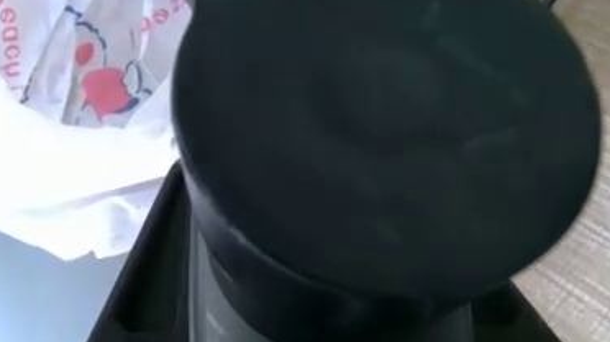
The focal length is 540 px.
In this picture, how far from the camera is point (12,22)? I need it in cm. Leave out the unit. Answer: 36.3
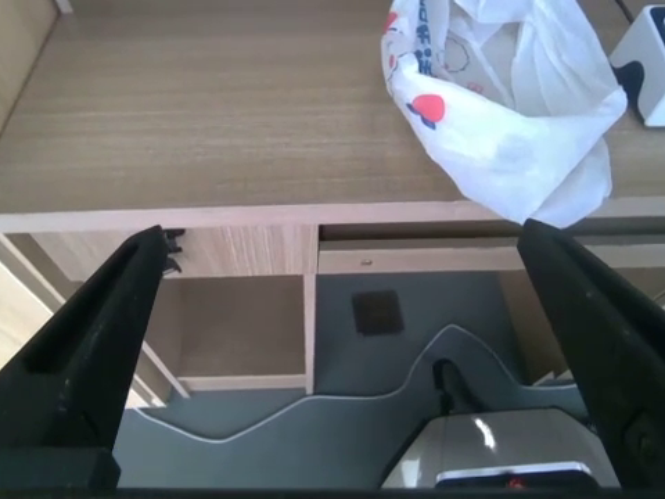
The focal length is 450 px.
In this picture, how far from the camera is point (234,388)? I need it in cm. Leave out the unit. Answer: 101.2
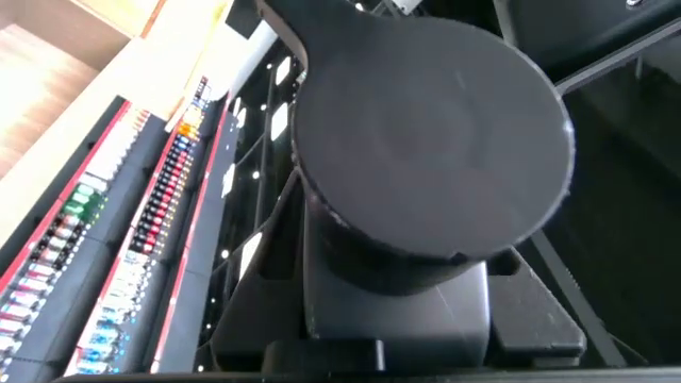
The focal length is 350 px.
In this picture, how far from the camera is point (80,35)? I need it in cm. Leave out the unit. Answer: 92.0
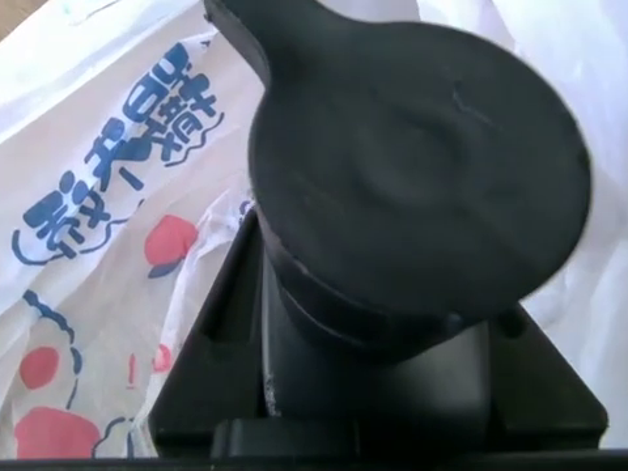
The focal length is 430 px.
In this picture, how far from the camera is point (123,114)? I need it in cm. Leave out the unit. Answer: 15.8
